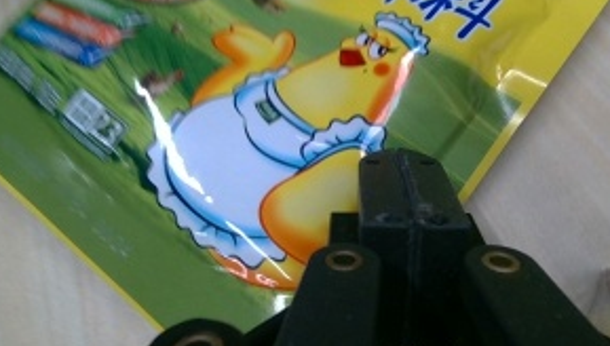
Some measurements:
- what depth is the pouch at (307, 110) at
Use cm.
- Estimated at 12.1 cm.
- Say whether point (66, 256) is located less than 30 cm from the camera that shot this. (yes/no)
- Yes
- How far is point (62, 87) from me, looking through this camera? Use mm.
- Estimated at 127 mm.
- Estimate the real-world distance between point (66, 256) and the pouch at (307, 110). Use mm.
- Close to 79 mm.
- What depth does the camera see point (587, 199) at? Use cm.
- It's roughly 11.8 cm from the lens.
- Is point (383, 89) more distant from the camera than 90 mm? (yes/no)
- Yes
